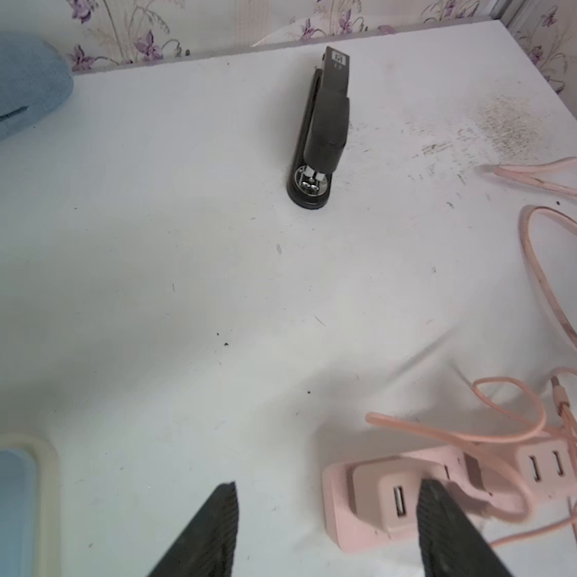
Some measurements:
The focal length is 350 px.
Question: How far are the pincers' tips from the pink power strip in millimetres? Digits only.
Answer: 161

